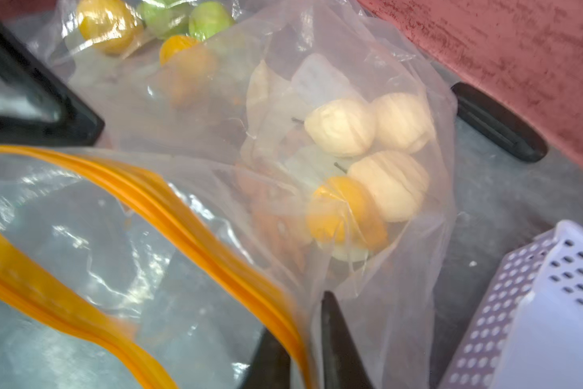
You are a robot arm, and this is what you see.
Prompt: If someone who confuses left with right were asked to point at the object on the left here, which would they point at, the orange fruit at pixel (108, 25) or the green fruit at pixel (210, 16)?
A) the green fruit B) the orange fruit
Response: A)

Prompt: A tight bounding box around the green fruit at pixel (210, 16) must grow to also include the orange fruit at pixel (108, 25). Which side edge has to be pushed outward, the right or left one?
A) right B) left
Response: B)

